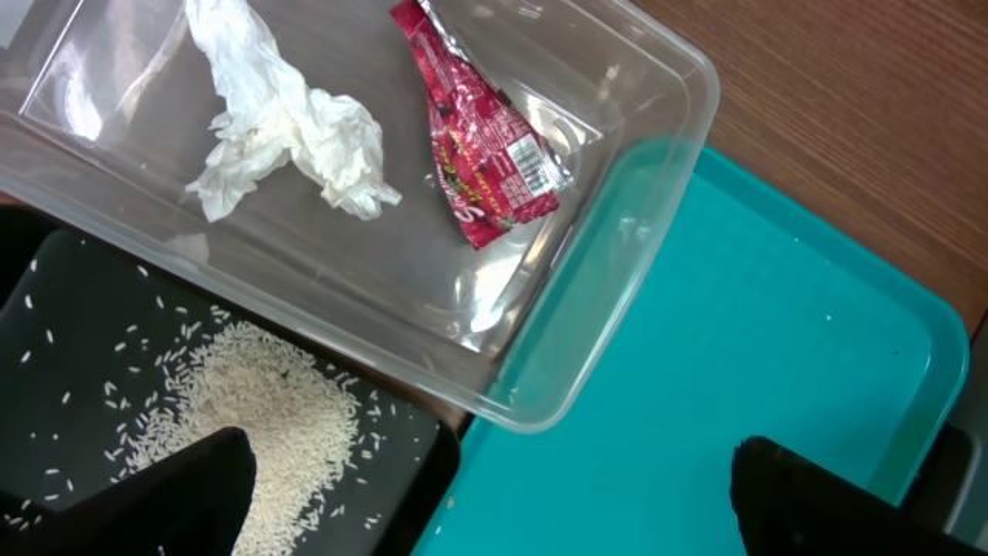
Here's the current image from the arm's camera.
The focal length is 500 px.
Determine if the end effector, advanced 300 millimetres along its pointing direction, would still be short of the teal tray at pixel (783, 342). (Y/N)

N

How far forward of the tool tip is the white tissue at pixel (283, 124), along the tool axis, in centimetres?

Looks like 18.0 centimetres.

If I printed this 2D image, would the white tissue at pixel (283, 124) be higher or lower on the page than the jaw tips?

The white tissue at pixel (283, 124) is higher in the 2D image.

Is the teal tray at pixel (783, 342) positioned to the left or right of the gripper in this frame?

Right, judging by the image.

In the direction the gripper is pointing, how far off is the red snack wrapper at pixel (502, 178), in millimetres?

The red snack wrapper at pixel (502, 178): 211 millimetres.

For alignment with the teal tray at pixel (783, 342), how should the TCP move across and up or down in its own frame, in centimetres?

Move the gripper 20.3 centimetres to the right and 12.2 centimetres down.

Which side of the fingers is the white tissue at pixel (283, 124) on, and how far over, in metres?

Probably 0.103 metres to the left.

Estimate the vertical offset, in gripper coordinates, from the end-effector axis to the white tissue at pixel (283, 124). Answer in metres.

It's 0.033 metres up.

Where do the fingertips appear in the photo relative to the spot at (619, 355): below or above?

The fingertips appear below the spot at (619, 355) in the photo.

